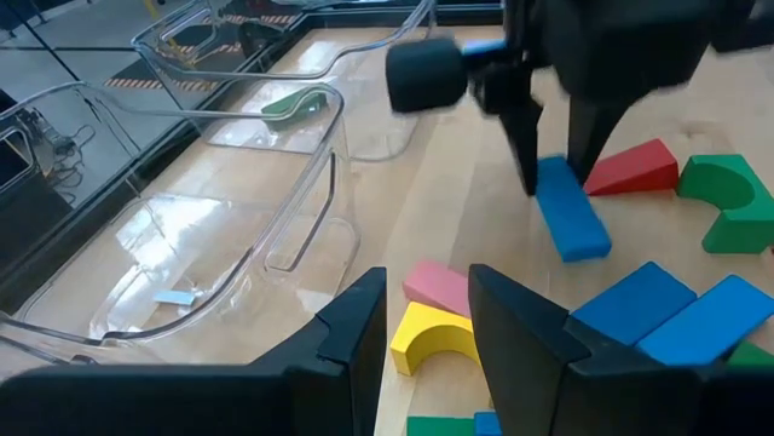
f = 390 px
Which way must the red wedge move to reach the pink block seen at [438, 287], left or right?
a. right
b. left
b
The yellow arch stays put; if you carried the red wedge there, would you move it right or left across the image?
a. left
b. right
a
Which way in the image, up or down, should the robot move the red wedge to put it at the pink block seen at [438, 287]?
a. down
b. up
a
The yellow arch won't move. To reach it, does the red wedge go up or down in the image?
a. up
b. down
b
